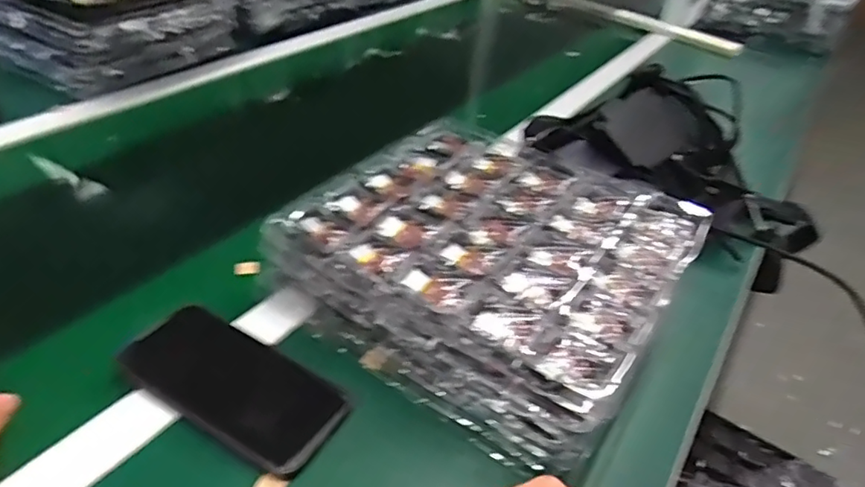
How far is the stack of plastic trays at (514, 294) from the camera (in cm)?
50.9
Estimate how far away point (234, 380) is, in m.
0.418
